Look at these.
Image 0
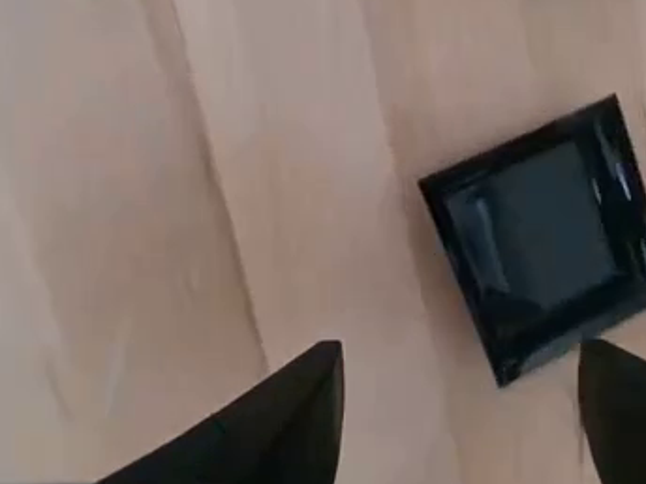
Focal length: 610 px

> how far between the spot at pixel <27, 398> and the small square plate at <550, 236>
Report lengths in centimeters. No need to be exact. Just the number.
15
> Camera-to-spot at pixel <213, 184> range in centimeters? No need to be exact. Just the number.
16
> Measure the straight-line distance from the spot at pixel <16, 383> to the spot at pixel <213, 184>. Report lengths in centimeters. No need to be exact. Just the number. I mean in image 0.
7
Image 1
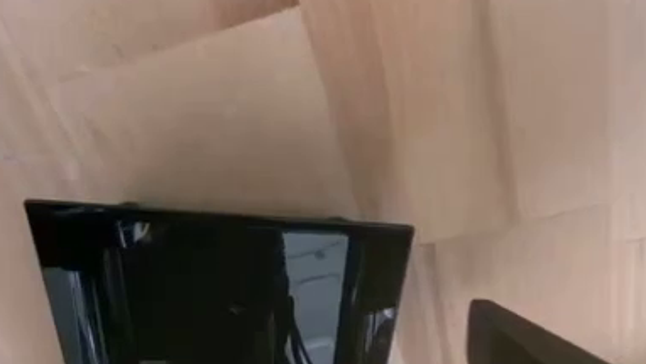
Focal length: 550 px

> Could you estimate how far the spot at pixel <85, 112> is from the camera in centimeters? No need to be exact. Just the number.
9
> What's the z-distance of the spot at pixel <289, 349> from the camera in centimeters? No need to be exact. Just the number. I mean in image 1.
10
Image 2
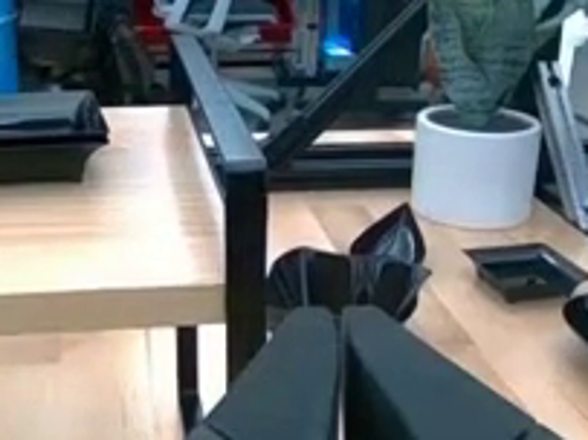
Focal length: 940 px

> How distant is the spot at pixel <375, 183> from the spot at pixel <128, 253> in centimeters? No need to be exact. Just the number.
54
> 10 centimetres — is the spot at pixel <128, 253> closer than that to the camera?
no
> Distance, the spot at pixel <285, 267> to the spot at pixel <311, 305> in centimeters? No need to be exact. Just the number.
4
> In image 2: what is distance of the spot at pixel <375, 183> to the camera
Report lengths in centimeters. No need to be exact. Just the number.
79
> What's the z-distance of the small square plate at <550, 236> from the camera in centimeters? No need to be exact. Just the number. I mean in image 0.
17
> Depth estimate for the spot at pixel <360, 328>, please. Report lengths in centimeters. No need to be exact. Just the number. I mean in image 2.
10
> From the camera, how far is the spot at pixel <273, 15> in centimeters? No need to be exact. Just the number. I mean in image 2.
356
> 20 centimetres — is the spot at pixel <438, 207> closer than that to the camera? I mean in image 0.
yes
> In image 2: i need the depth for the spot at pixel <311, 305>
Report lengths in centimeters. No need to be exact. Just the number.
51
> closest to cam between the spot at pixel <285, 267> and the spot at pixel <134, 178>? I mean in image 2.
spot at pixel <134, 178>
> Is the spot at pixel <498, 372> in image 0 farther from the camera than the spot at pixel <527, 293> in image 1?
yes
